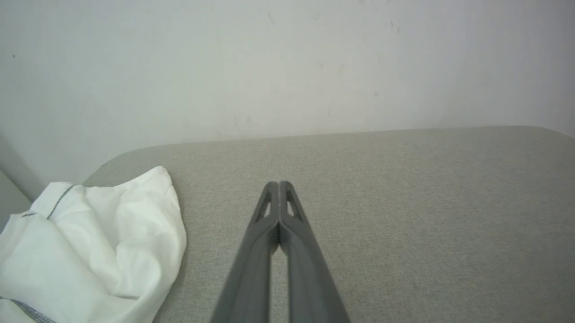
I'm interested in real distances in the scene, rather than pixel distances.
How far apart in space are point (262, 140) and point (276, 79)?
7.77 inches

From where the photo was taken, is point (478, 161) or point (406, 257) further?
point (478, 161)

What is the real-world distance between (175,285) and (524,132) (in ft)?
2.406

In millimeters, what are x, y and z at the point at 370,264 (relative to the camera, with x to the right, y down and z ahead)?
(90, 101, 235)

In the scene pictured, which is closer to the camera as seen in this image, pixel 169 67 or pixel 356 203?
pixel 356 203

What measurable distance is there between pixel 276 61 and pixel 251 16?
109 mm

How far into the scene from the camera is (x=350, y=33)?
1.674 feet

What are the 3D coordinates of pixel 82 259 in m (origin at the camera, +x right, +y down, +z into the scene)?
(-0.220, 0.095, 0.227)

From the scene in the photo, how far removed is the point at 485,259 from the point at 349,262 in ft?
0.496

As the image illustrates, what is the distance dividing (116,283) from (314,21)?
58.4 cm

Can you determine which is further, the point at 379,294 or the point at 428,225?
the point at 428,225

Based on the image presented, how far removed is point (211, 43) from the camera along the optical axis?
51.5 centimetres

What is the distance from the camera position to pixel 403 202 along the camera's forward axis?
0.299m

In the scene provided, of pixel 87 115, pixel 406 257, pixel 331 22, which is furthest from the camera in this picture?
pixel 87 115

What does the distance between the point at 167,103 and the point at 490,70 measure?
0.883m

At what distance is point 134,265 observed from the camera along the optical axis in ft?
0.694

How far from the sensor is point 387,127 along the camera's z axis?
653 mm

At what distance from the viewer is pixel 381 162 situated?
37.6 centimetres

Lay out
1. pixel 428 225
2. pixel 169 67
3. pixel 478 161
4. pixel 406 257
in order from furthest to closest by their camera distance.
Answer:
pixel 169 67 > pixel 478 161 > pixel 428 225 > pixel 406 257

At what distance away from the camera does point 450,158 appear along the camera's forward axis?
38.1cm

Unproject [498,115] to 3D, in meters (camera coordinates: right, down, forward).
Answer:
(0.648, -0.172, 0.643)

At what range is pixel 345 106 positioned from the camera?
2.015ft

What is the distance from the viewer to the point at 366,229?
0.881 ft
